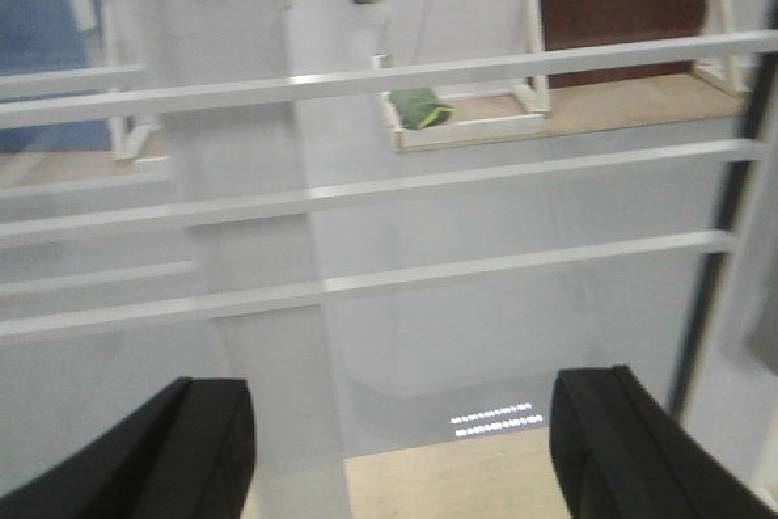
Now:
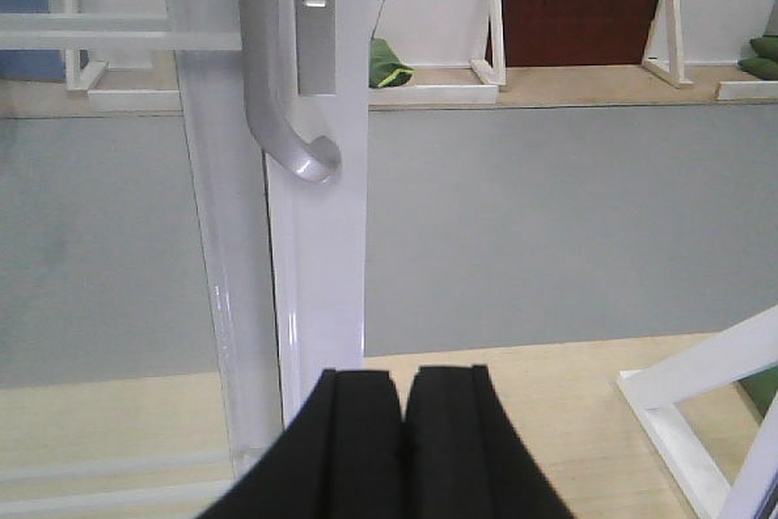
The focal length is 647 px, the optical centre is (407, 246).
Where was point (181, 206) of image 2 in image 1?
hidden
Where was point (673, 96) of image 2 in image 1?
[730, 106]
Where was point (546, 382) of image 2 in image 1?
hidden
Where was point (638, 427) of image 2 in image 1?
hidden
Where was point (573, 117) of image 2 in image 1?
[624, 140]
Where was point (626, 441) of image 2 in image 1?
out of view
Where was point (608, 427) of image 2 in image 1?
hidden
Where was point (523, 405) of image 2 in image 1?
hidden
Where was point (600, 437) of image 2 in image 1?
out of view
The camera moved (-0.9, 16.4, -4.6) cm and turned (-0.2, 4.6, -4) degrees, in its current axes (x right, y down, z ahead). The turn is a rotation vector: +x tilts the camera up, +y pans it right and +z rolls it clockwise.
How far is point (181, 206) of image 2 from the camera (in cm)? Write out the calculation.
In image 1: hidden, so can't triangulate
Estimated depth ~ 51.6 cm
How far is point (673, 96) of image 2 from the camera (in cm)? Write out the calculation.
In image 1: (730, 106)
Lens distortion: small
Corrected for the turn = (730, 106) rotated by (0.2, -4.6, 4) degrees = (676, 129)
Disparity in y = 129 - 96 = 33 px
Pixels from centre = 129 - 246 = -117 px
Depth = (focal length * move down - pixels from centre * move ahead) / disparity = (647 * 16.4 - (-117) * (-4.6)) / 33 = (10610.8 - 538.2) / 33 = 10072.6 / 33 = 305.2 cm
